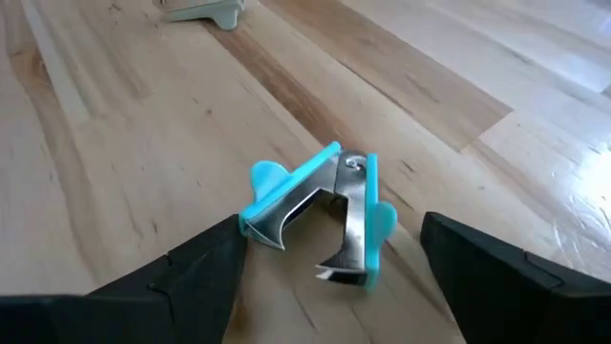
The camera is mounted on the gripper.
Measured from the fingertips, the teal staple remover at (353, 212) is 1.4cm away.
